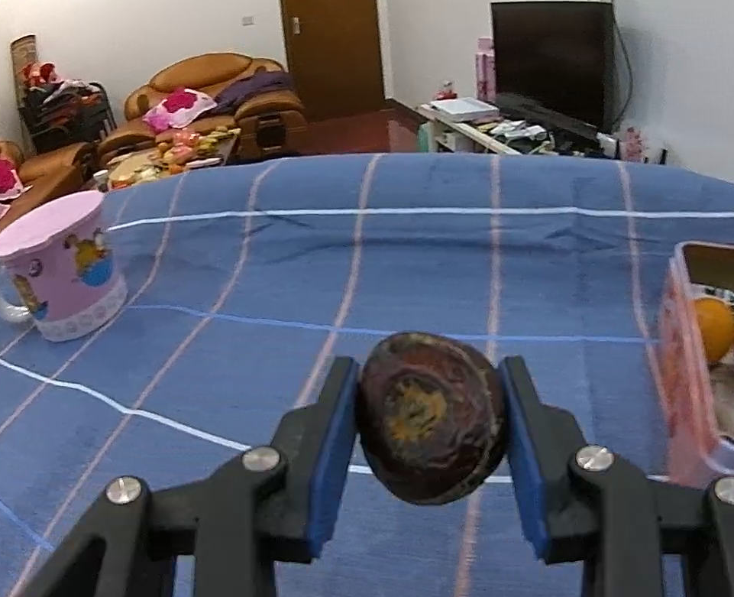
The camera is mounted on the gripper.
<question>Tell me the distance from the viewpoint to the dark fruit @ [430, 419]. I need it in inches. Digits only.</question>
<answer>4.0</answer>
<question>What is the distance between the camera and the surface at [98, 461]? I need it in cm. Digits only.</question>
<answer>20.3</answer>
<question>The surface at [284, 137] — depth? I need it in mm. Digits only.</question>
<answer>3139</answer>
